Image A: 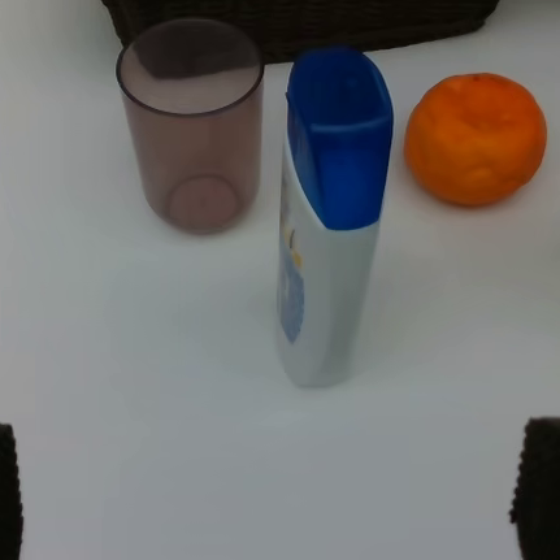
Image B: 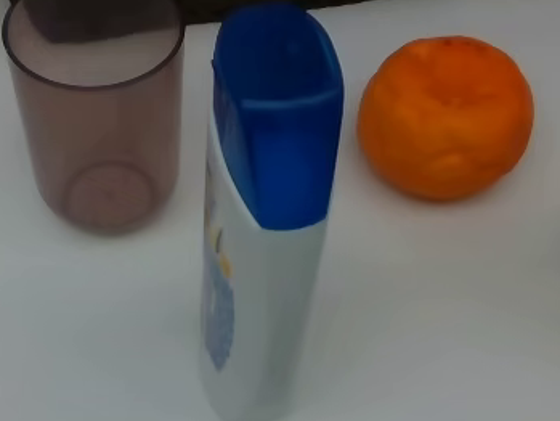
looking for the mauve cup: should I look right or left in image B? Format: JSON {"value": "left"}
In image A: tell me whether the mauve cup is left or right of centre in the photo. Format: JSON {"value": "left"}
